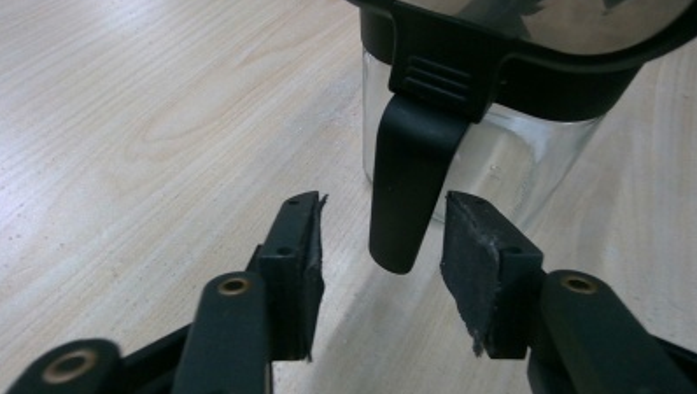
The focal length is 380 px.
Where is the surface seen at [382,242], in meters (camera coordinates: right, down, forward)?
(0.011, 0.014, 0.117)

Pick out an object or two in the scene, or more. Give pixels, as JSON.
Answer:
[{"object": "jar", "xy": [526, 151]}]

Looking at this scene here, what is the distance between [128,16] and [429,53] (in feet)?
0.835

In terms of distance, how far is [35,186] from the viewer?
6.73 inches

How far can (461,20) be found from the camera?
8.1cm

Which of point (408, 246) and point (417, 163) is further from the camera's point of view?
point (408, 246)

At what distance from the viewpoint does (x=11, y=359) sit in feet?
0.418

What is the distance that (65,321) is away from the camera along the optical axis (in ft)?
0.442

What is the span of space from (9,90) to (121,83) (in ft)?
0.198

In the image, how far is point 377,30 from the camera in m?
0.105

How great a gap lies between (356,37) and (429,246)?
151 millimetres

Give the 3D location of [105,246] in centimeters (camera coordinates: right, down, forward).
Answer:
(-9.7, 2.0, 15.3)

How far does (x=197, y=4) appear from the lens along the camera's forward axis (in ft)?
0.870

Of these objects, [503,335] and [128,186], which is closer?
[503,335]

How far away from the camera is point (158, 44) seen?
0.777 ft

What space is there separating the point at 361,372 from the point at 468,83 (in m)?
0.094

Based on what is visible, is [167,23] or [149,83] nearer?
[149,83]

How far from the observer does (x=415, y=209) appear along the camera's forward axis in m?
0.100
